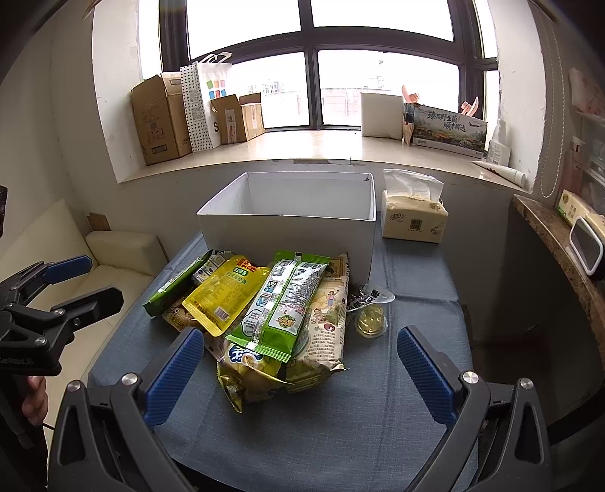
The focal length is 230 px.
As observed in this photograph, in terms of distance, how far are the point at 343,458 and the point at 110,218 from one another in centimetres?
128.0

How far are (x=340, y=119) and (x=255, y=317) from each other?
1.023 metres

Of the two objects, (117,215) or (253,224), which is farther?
(117,215)

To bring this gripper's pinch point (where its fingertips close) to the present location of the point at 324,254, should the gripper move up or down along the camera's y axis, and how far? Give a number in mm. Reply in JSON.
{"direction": "up", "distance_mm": 49}

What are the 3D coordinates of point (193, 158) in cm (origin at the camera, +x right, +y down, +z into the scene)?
(-38.2, -37.5, 72.5)

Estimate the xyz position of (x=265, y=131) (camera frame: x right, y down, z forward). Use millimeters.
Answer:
(-159, -636, 1003)

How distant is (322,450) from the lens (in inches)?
7.35

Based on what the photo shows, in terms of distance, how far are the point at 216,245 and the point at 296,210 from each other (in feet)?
0.710

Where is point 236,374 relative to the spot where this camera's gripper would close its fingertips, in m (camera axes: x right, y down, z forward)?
(-0.063, 0.076, 0.080)

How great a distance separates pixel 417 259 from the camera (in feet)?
1.330

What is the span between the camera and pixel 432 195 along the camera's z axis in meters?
0.406

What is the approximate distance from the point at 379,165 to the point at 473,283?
505 mm

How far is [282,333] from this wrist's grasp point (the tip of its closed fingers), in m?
0.116

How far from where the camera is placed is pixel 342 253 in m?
0.341

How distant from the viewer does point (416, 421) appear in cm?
19.4

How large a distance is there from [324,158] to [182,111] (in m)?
0.673

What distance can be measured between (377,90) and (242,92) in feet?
2.143

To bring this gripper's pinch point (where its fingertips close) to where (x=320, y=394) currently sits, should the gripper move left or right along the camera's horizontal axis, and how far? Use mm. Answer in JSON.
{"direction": "right", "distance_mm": 25}

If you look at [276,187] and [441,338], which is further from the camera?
[276,187]

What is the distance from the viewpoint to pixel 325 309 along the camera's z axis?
0.261 meters

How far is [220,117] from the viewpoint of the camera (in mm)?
784

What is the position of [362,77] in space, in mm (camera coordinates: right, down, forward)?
(286, -824, 764)

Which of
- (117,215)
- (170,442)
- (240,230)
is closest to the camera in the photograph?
(170,442)

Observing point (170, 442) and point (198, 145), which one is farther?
point (198, 145)

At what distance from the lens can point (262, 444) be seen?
0.640 ft

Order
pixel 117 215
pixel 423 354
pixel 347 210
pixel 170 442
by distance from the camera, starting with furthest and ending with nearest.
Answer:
pixel 117 215 > pixel 347 210 > pixel 170 442 > pixel 423 354

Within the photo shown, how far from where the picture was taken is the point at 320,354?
0.218 metres
